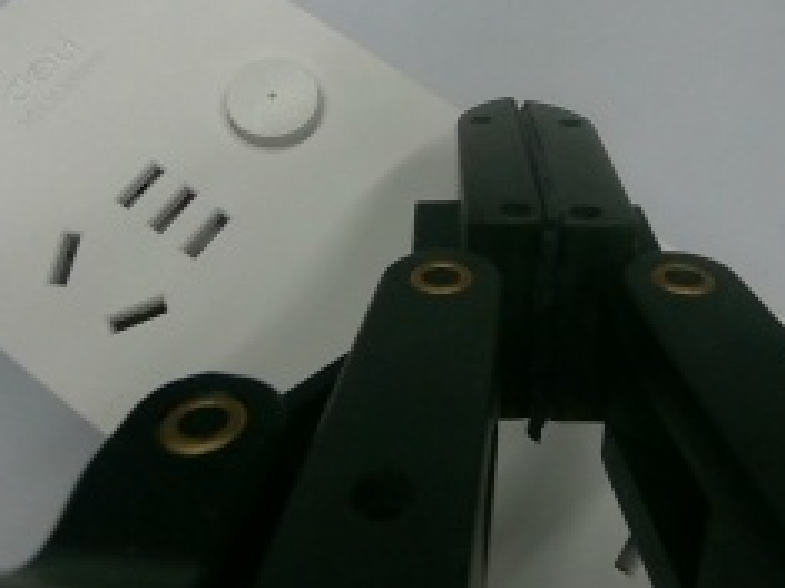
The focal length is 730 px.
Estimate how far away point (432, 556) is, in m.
0.05
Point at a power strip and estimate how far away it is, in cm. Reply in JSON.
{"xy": [75, 218], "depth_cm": 10.4}
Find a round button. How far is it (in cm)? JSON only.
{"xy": [272, 105], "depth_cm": 11.2}
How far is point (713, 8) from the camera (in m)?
0.17
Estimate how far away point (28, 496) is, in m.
0.12
